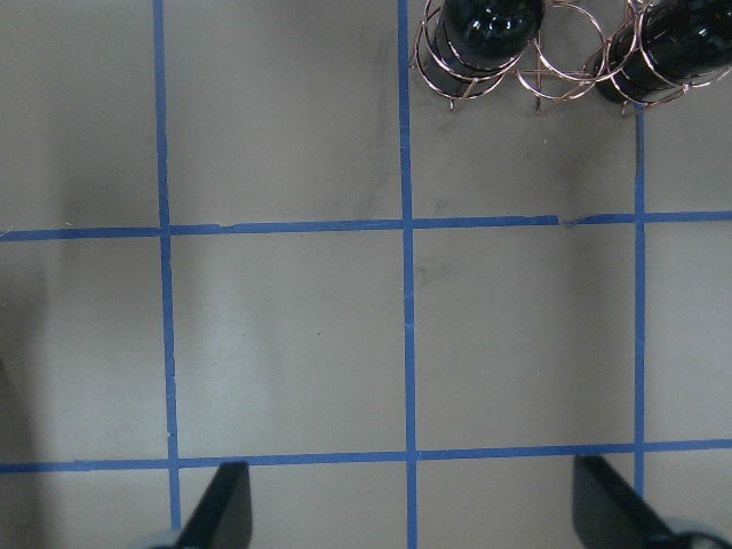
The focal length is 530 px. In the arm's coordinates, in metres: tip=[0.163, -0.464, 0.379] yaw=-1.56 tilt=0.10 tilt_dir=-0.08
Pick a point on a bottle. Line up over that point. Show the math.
Bottle: pixel (684, 33)
Going straight down, the gripper lands at: (378, 334)
Offset right in the picture ~ 0.220 m
Offset up in the picture ~ 0.230 m
Picture right, in the arm's axes = (cos(yaw), sin(yaw)) = (cos(-1.56), sin(-1.56)) = (0.011, -1.000)
Picture up, in the arm's axes = (-sin(yaw), cos(yaw)) = (1.000, 0.011)
Move = offset right * picture right + offset up * picture up = 0.220 * (0.011, -1.000) + 0.230 * (1.000, 0.011) = (0.232, -0.217) m
Goal = tip + move = (0.163, -0.464) + (0.232, -0.217) = (0.395, -0.681) m
Length of the move = sqrt(0.232**2 + (-0.217)**2) = 0.318 m
Lined up to begin with (within 0.02 m)? 0.318 >= 0.02, so no
